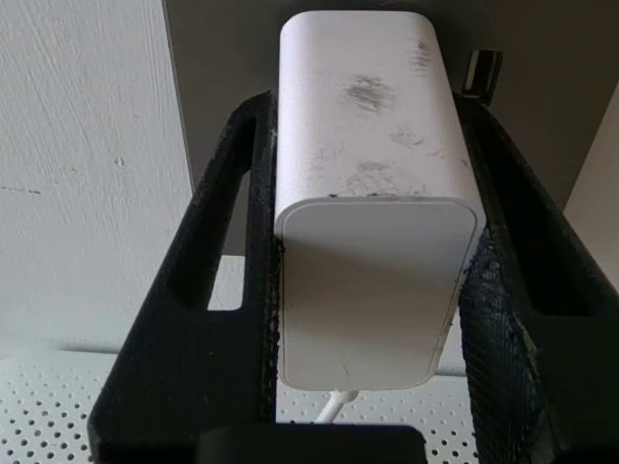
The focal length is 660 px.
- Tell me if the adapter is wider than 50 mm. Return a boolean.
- false
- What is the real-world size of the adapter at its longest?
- around 70 mm
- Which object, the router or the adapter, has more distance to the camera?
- the router
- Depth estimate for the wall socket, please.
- around 118 mm
